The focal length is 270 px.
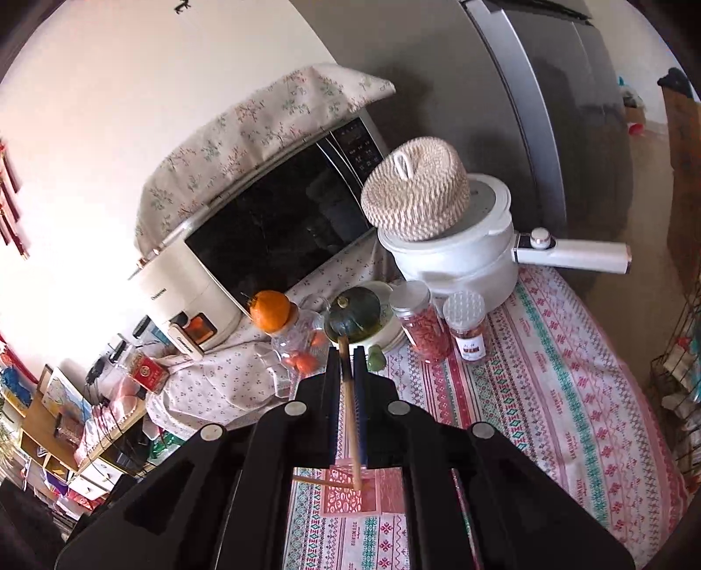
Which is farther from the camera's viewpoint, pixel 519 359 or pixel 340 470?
pixel 519 359

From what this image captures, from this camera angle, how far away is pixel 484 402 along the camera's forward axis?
0.34 meters

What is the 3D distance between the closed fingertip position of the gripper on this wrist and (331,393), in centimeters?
4.0

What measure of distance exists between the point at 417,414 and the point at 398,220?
0.994ft

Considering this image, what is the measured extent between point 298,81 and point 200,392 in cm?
80.8

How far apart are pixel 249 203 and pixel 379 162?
0.30 metres

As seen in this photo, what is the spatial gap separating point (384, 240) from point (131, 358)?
0.79 metres

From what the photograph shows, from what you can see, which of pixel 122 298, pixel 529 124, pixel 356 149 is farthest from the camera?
pixel 122 298

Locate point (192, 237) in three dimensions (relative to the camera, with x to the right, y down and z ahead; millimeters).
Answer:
(-318, -108, 486)

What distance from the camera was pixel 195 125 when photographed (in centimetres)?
64.4

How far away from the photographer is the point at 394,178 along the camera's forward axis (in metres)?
0.40

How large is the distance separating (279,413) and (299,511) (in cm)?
43.1

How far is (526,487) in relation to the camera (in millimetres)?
44

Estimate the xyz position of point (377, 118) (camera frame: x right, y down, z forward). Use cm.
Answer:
(10.1, -55.7, 75.0)

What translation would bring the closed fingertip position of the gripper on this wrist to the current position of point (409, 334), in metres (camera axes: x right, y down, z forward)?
(0.097, 0.032, 0.274)

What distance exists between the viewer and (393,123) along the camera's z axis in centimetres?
69.9

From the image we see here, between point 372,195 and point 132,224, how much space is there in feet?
2.73

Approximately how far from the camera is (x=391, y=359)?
1.633 feet

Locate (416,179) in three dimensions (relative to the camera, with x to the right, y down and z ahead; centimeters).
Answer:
(10.3, -16.0, 36.1)

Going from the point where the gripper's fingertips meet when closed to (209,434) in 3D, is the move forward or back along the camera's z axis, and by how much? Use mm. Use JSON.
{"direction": "back", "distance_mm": 65}

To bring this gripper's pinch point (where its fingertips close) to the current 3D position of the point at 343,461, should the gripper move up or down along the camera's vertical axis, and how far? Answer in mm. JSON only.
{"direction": "down", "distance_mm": 187}

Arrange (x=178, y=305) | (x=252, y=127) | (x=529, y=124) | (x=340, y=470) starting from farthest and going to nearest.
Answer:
(x=178, y=305) > (x=252, y=127) > (x=529, y=124) > (x=340, y=470)

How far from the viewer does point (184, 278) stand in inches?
23.42

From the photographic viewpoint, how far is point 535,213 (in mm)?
468

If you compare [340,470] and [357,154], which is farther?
[357,154]

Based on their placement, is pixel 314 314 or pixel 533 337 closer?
pixel 533 337

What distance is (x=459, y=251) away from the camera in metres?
0.36
